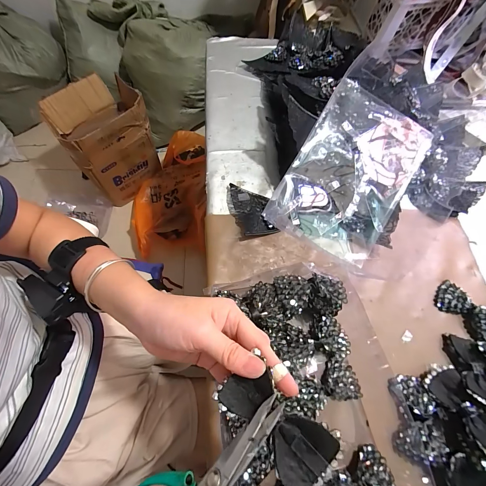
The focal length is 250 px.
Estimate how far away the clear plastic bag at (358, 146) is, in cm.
40.5
